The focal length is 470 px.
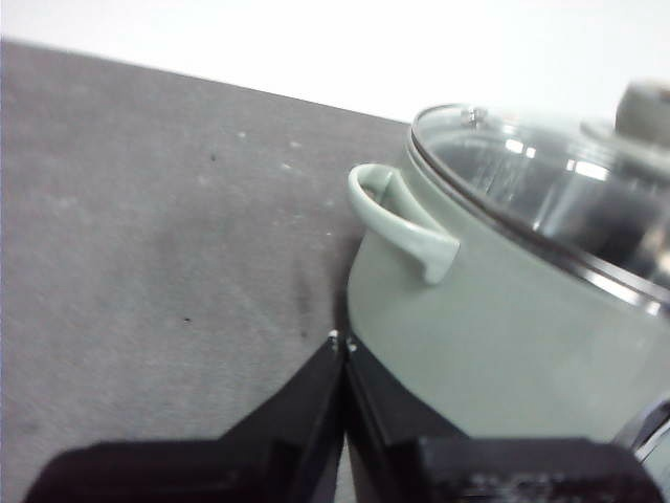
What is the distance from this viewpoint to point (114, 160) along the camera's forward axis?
0.435 meters

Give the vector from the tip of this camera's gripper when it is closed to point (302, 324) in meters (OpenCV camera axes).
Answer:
(-0.027, 0.022, 0.187)

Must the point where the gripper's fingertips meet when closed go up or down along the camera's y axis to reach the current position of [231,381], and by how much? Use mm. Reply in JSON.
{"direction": "down", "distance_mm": 46}

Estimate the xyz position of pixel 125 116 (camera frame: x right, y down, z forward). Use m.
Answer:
(-0.238, -0.148, 0.522)

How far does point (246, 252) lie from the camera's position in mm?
372

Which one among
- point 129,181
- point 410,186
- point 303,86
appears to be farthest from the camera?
point 303,86

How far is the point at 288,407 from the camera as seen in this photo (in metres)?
0.089

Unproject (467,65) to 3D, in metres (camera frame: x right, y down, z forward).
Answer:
(0.204, -0.305, 0.781)

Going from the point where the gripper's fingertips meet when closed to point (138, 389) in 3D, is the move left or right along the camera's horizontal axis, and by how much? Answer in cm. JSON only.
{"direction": "left", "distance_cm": 10.6}

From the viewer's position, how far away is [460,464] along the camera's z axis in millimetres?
53

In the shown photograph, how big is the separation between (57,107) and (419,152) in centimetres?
43.3

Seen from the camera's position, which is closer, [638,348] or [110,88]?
[638,348]

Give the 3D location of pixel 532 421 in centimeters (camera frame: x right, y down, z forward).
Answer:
(8.0, 7.2, 20.2)

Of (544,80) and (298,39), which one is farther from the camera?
(544,80)

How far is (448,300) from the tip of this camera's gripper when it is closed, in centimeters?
9.4

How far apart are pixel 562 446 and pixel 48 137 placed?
1.641 feet

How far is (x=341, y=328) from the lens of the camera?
0.328m

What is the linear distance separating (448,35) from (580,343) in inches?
26.79

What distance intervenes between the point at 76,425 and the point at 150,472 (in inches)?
8.13

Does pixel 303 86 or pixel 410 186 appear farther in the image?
pixel 303 86

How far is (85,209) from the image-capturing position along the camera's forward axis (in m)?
0.363

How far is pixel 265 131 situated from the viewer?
59.8cm

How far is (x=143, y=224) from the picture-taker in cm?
36.6

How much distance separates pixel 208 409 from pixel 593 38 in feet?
2.777

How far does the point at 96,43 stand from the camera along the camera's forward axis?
0.666 meters

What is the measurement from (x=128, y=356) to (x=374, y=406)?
0.215m

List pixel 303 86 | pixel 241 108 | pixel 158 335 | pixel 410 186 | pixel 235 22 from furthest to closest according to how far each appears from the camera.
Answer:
pixel 303 86 > pixel 235 22 > pixel 241 108 > pixel 158 335 > pixel 410 186
